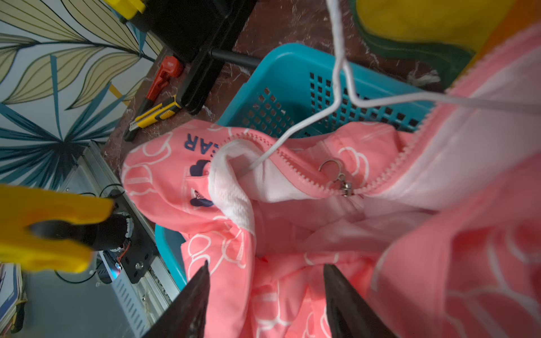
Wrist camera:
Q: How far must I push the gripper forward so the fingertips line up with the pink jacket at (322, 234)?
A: About 2.6 in, forward only.
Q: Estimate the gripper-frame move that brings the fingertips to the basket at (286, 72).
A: In the end effector's frame, the offset from the fingertips to the basket at (286, 72) is 0.9 in to the right, 3.1 in up and 7.3 in forward.
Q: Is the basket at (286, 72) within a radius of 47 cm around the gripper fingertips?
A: yes
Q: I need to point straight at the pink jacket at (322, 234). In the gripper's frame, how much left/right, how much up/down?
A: It's 2.0 in to the right and 1.6 in down in the gripper's frame.
